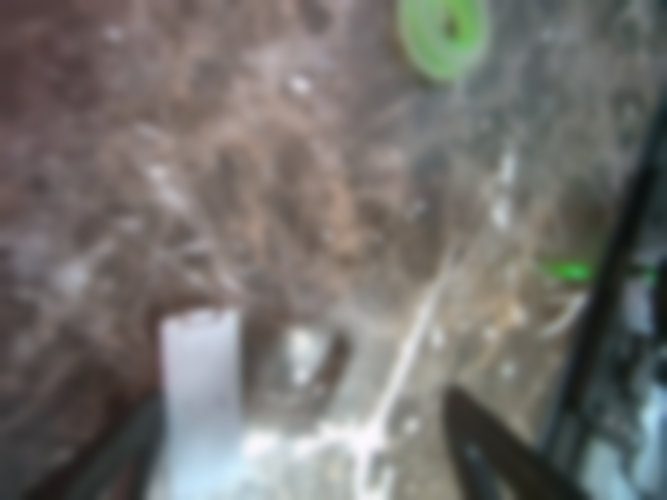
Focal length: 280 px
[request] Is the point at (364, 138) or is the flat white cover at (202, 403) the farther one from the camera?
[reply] The point at (364, 138).
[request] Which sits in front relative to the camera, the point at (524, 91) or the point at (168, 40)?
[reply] The point at (168, 40).
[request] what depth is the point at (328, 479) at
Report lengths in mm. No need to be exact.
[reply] 125 mm.
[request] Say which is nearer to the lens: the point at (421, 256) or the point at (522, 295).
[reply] The point at (421, 256).
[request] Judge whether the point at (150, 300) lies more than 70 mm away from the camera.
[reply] Yes.
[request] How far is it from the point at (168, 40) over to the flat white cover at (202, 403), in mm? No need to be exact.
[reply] 121 mm.
